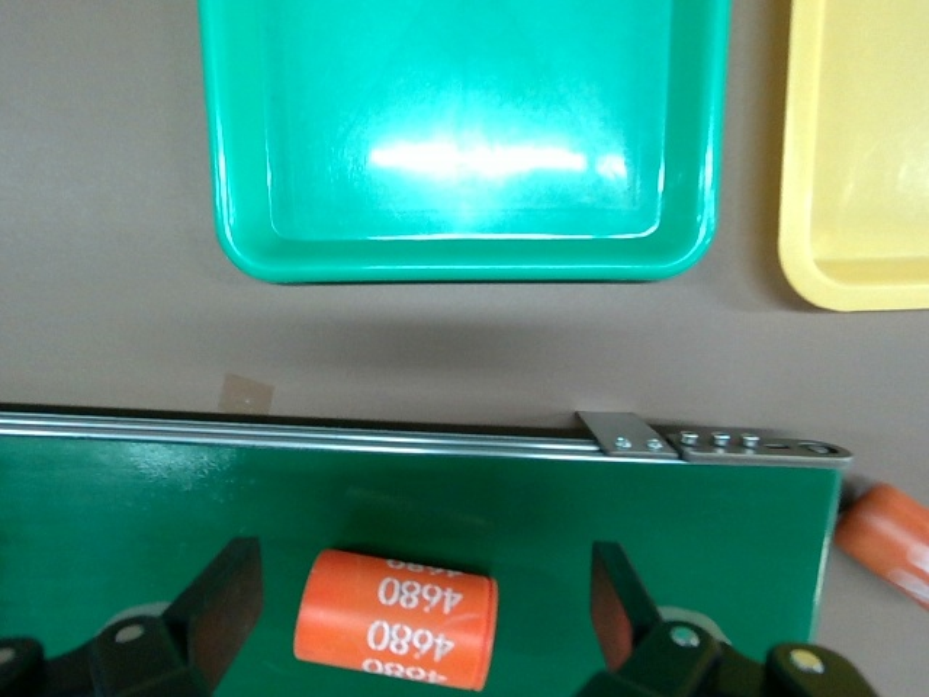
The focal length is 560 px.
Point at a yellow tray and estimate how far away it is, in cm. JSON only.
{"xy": [857, 137], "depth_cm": 29.2}
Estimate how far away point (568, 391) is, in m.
0.322
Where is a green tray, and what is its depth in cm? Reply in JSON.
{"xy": [398, 138], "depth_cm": 29.9}
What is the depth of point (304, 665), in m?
0.277
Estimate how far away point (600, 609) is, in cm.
13.8
